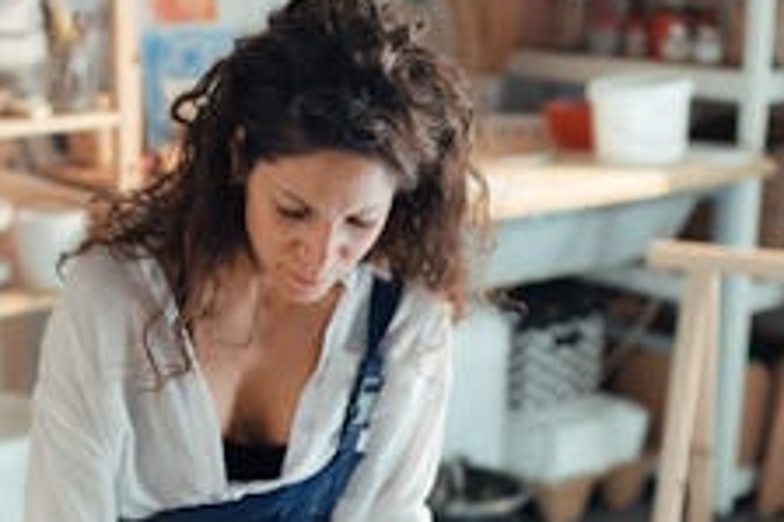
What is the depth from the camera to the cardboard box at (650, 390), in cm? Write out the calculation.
Opposite edges: (607, 374), (770, 407)
Physical size parallel to the image plane ~ 36.4 cm
Size in pixels = sqrt((770 - 607)**2 + (407 - 374)**2) = 166 px
Focal length ~ 1610 px
Distance from the camera = focal length * physical size / size in pixels = 1610 * 36.4 / 166 = 353.0 cm
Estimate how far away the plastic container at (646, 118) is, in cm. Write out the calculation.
Opposite edges: (586, 96), (692, 96)
Physical size parallel to the image plane ~ 20.3 cm
Size in pixels = 692 - 586 = 106 px
Distance from the camera = focal length * physical size / size in pixels = 1610 * 20.3 / 106 = 308.3 cm
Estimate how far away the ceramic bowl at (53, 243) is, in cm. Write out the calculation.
Opposite edges: (48, 206), (48, 292)
Physical size parallel to the image plane ~ 14.2 cm
Size in pixels = 292 - 206 = 86 px
Distance from the camera = focal length * physical size / size in pixels = 1610 * 14.2 / 86 = 265.8 cm
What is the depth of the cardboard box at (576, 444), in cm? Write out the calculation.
Opposite edges: (504, 453), (649, 424)
Physical size parallel to the image plane ~ 30.2 cm
Size in pixels = sqrt((649 - 504)**2 + (453 - 424)**2) = 148 px
Distance from the camera = focal length * physical size / size in pixels = 1610 * 30.2 / 148 = 328.5 cm
